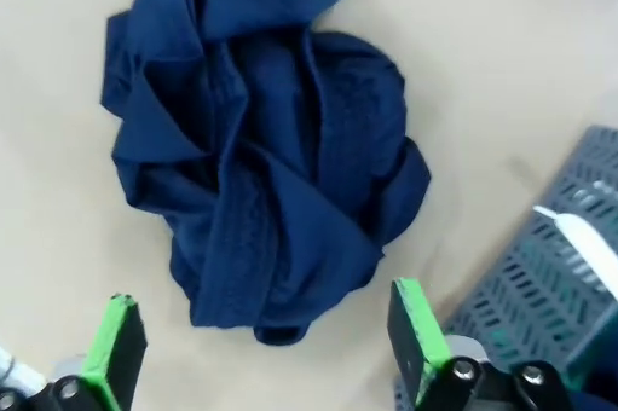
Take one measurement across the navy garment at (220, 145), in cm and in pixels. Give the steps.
Real size ≈ 17.0 cm
Opposite edges: (125, 195), (387, 58)
Size in the image = sqrt((387 - 125)^2 + (195 - 58)^2) = 296 px
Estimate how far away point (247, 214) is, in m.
0.21
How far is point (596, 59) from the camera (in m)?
0.25
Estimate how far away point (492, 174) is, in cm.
28.0
